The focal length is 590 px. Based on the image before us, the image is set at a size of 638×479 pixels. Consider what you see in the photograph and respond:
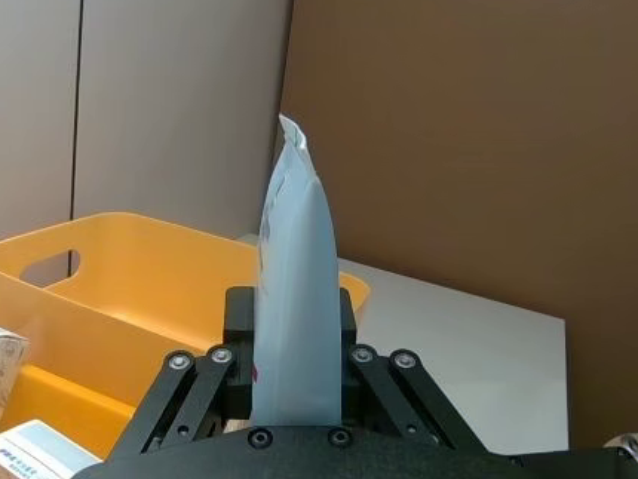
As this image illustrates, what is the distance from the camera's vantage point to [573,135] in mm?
800

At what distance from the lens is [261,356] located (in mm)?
146

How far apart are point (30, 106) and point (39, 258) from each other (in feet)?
0.462

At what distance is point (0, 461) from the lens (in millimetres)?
268

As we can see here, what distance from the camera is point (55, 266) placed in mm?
581

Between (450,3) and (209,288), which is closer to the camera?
(209,288)

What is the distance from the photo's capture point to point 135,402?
41.2 centimetres

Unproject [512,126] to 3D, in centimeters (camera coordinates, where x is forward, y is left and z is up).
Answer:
(82.7, -26.8, 15.8)

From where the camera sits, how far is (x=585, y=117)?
0.790 meters

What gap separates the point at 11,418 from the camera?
40.3cm

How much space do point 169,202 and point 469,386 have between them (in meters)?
0.424

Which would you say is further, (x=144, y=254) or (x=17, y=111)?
(x=144, y=254)

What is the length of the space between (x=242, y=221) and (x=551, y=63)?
51.7 cm

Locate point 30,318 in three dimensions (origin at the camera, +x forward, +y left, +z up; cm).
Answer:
(42.7, 21.7, -6.0)

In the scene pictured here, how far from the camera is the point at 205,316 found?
0.615 metres

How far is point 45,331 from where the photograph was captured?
0.425m

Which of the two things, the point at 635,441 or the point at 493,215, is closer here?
the point at 635,441

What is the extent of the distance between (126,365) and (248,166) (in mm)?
576

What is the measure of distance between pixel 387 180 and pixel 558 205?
0.794 feet

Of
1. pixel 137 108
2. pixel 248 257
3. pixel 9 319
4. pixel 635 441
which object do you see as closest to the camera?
pixel 635 441

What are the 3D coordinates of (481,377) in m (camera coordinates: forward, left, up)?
(0.690, -0.182, -0.155)

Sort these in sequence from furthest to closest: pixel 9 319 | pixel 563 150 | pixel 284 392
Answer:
1. pixel 563 150
2. pixel 9 319
3. pixel 284 392

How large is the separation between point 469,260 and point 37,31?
66.1 cm
